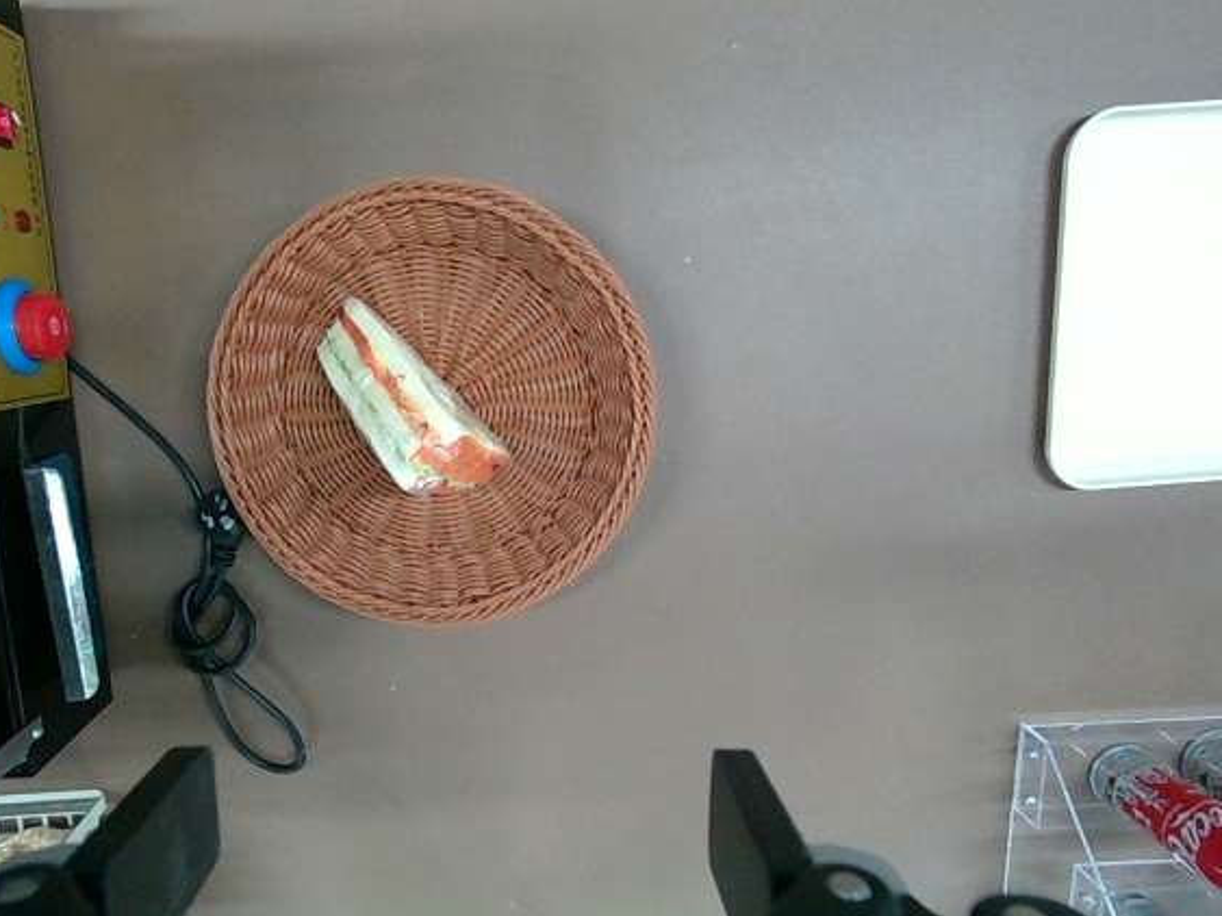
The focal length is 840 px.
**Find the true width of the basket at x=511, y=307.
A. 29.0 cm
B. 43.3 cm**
A.

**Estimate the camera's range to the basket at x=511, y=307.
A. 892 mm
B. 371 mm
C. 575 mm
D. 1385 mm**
C.

